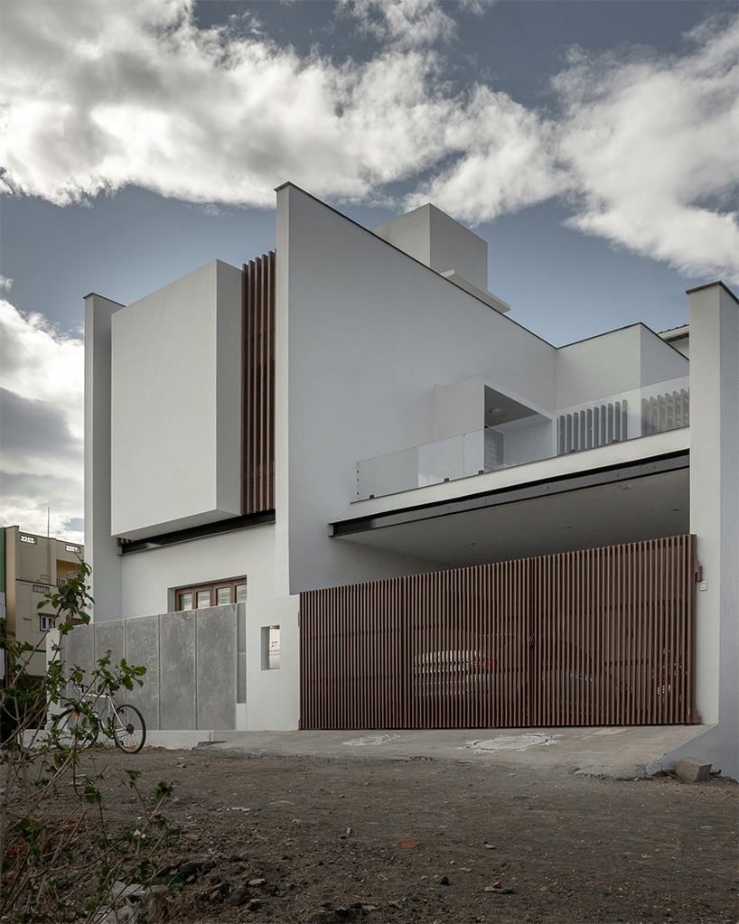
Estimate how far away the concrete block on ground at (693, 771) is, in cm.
871.9
